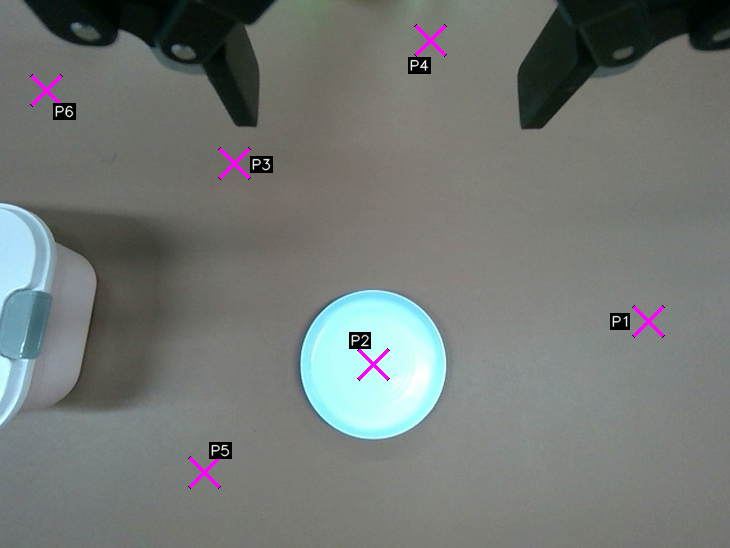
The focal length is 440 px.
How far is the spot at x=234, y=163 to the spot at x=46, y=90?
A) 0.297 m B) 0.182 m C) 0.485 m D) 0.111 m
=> A
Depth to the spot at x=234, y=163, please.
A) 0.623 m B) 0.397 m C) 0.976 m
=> A
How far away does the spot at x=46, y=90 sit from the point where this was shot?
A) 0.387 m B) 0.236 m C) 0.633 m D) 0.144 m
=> C
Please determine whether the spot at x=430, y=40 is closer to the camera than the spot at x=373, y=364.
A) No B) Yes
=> A
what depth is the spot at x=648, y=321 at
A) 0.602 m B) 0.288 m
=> A
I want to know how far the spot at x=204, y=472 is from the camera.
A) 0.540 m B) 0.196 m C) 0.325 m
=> A
